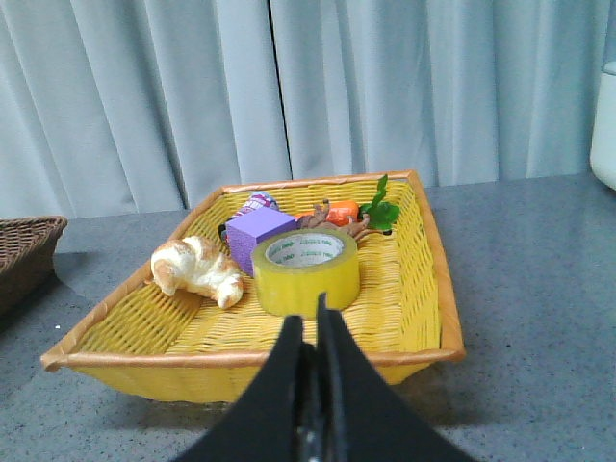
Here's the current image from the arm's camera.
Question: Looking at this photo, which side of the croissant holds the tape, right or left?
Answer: Right

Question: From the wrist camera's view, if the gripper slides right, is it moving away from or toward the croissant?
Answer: Away from

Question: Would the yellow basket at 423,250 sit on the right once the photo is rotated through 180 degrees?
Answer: No

